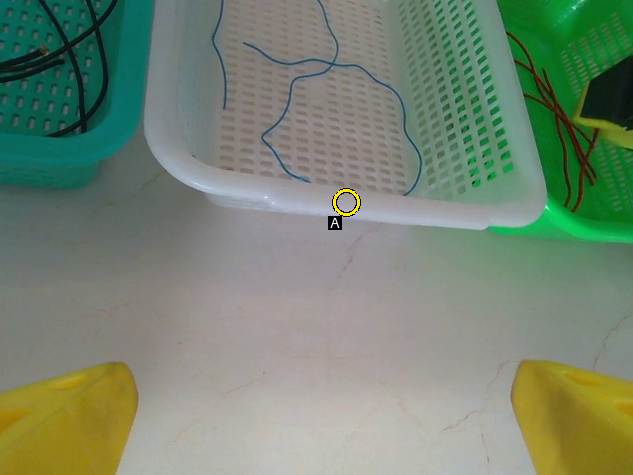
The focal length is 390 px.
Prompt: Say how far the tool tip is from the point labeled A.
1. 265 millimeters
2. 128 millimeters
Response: 2

